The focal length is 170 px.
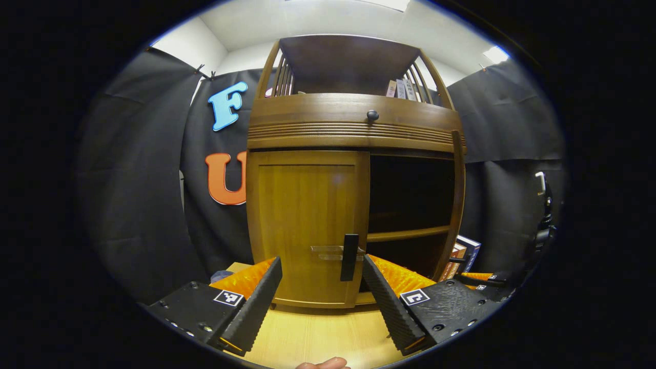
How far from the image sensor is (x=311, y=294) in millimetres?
369

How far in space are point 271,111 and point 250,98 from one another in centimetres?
67.8

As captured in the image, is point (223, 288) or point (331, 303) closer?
point (223, 288)

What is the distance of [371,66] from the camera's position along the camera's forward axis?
21.75 inches

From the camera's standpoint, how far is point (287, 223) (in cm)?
34.6

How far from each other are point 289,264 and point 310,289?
0.369ft

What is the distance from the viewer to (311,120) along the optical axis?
33.5 centimetres

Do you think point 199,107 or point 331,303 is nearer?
point 331,303

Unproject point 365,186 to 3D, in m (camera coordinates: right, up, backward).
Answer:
(0.083, 0.002, -0.348)

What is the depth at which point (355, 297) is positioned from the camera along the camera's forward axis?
0.36 metres

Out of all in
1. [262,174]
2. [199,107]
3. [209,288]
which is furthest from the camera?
[199,107]

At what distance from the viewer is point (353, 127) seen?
13.20 inches

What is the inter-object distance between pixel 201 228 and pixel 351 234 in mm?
904

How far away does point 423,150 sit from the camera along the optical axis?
1.118 ft

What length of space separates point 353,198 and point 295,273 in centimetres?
26.1

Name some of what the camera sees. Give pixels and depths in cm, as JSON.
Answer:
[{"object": "black vertical handle", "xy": [350, 250], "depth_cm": 32.7}, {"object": "wooden shoe cabinet", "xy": [353, 130], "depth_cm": 33.5}]

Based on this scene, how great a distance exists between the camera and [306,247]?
35.3cm

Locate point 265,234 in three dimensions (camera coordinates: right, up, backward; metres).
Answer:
(-0.142, -0.125, -0.345)
